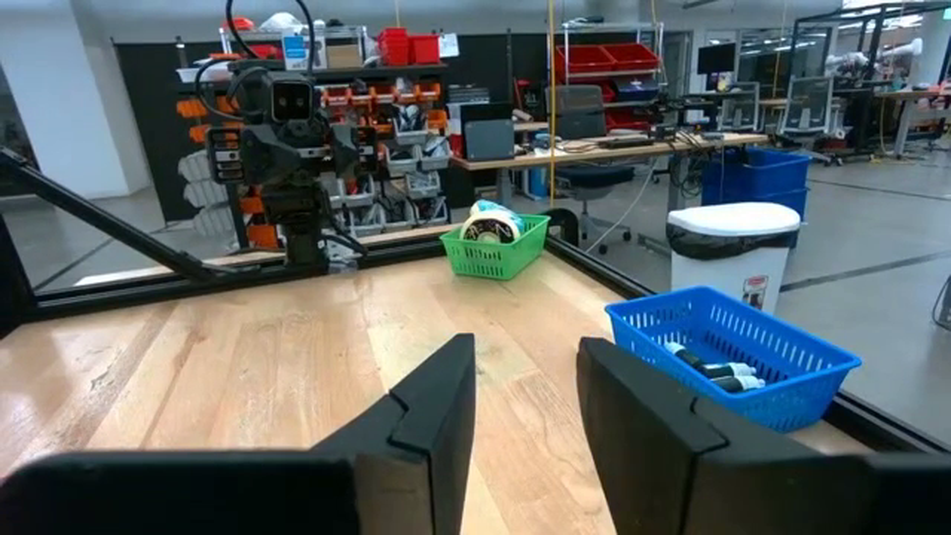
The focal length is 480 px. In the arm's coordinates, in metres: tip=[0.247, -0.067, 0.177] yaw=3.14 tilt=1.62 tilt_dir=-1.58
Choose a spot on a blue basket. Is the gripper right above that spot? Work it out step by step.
Blue basket: pixel (691, 317)
Where the gripper would land: below the image
Gap right in the image ≈ 0.181 m
Gap up in the image ≈ 0.317 m
Image right, in the arm's axes = (cos(yaw), sin(yaw)) = (cos(3.14), sin(3.14)) = (-1.000, 0.002)
Image up, in the arm's axes = (-sin(yaw), cos(yaw)) = (-0.002, -1.000)
Move = gap right * image right + gap up * image up = 0.181 * (-1.000, 0.002) + 0.317 * (-0.002, -1.000) = (-0.182, -0.317) m
Goal = tip + move = (0.247, -0.067) + (-0.182, -0.317) = (0.065, -0.384) m
Distance to move = sqrt((-0.182)^2 + (-0.317)^2) = 0.366 m
Lined up (within 0.02 m)? 0.366 >= 0.02, so no
